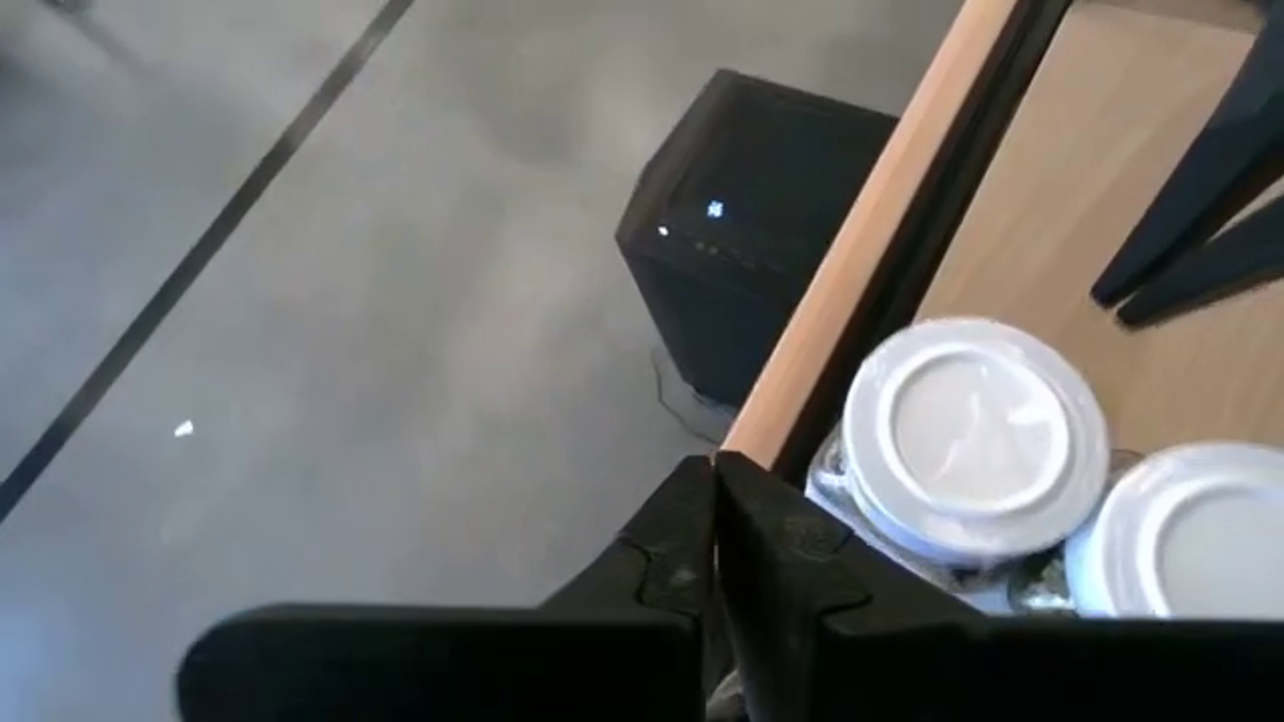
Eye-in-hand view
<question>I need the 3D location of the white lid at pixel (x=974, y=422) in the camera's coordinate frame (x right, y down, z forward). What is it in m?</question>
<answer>0.058, 0.010, 0.114</answer>
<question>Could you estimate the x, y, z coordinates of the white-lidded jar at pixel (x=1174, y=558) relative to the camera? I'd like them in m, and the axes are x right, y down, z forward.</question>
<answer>0.084, 0.030, 0.102</answer>
